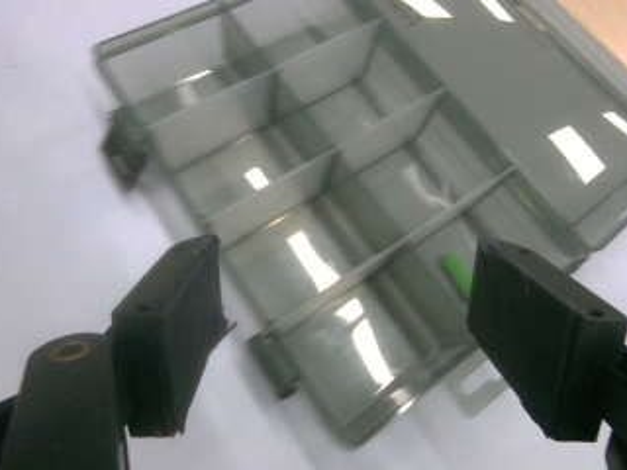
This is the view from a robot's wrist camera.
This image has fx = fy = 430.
Operator: How far away does the spot at pixel (496, 300) sit from the point where this was shot? Use centimeters.
Robot: 8.9 centimeters.
Operator: The spot at pixel (30, 77) is it farther from camera than the spot at pixel (236, 363)?
Robot: Yes.
Operator: Looking at this photo, is the spot at pixel (2, 300) or the spot at pixel (569, 130) farther from where the picture was taken?
Robot: The spot at pixel (569, 130).
Operator: What's the camera's distance to the spot at pixel (196, 441)? Use centimeters.
Robot: 17.3 centimeters.
Operator: distance from camera to the spot at pixel (114, 155)? Use centimeters.
Robot: 19.7 centimeters.
